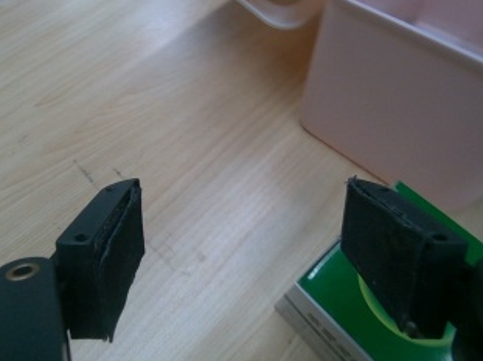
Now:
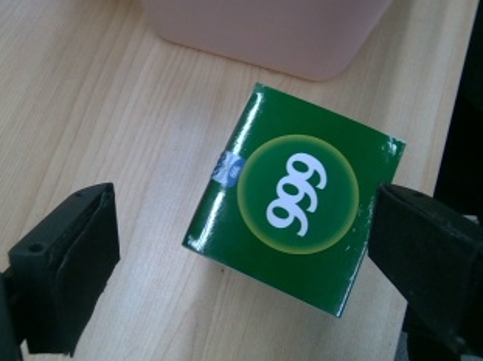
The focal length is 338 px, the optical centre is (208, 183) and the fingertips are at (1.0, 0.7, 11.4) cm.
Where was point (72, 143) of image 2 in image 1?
[198, 175]
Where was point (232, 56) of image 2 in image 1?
[357, 161]
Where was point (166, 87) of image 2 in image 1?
[293, 164]
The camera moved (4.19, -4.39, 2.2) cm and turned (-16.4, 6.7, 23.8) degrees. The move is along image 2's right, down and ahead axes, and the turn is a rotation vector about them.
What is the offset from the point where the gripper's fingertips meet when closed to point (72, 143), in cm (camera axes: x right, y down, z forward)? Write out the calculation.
Same point in image 1: (198, 175)
Lens distortion: small
Corrected for the turn = (198, 175) rotated by (16.4, -6.7, -23.8) degrees = (134, 91)
Parallax in x = 134 - 72 = 62 px
Pixels from centre = 134 - 208 = -74 px
Depth = (focal length · move right - pixels from centre · move ahead) / parallax = (338 · 4.19 - (-74) · 2.2) / 62 = (1416.22 - (-162.8)) / 62 = 1579.02 / 62 = 25.5 cm
Right of the camera = (x - centre x) · depth / focal length = (72 - 208) · 25.5 / 338 = -10.3 cm
Down from the camera = (y - centre y) · depth / focal length = (143 - 183) · 25.5 / 338 = -3.0 cm
From the fingertips = (right, down, depth) - fingertips = (-10.3, -3.0, 25.5) - (1.0, 0.7, 11.4) = (-11.3, -3.7, 14.1) cm
If I closed now, would that point be between the fingertips? no
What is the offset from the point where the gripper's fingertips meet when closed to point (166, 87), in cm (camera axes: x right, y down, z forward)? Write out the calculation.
Same point in image 1: (293, 164)
Lens distortion: small
Corrected for the turn = (293, 164) rotated by (16.4, -6.7, -23.8) degrees = (221, 40)
Parallax in x = 221 - 166 = 55 px
Pixels from centre = 221 - 208 = 13 px
Depth = (focal length · move right - pixels from centre · move ahead) / parallax = (338 · 4.19 - 13 · 2.2) / 55 = (1416.22 - 28.6) / 55 = 1387.62 / 55 = 25.2 cm
Right of the camera = (x - centre x) · depth / focal length = (166 - 208) · 25.2 / 338 = -3.1 cm
Down from the camera = (y - centre y) · depth / focal length = (87 - 183) · 25.2 / 338 = -7.2 cm
From the fingertips = (right, down, depth) - fingertips = (-3.1, -7.2, 25.2) - (1.0, 0.7, 11.4) = (-4.1, -7.9, 13.8) cm
If I closed now, would that point be between the fingertips? no
